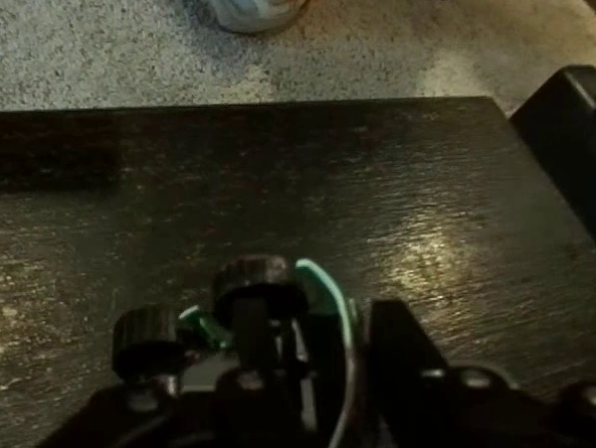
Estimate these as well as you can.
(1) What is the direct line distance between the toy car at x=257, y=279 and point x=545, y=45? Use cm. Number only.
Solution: 130.0
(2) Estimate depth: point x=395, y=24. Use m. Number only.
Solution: 1.198
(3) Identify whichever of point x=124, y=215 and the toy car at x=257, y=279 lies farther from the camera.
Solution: point x=124, y=215
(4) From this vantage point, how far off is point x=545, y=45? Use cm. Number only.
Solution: 135.6
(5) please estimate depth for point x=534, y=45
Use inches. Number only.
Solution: 52.7
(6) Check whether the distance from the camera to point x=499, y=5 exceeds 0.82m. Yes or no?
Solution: yes
